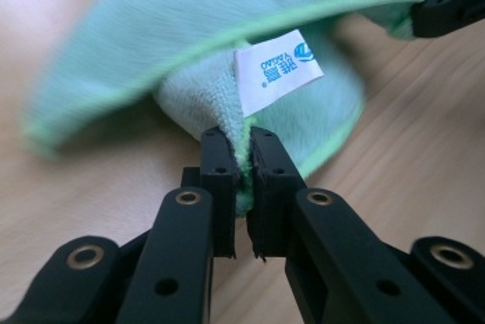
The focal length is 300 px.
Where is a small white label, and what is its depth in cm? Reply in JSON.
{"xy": [277, 67], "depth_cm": 12.1}
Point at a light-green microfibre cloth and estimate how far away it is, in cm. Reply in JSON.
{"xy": [154, 42], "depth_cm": 16.4}
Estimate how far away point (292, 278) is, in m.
0.078
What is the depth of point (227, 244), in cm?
8.5
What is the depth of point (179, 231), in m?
0.064
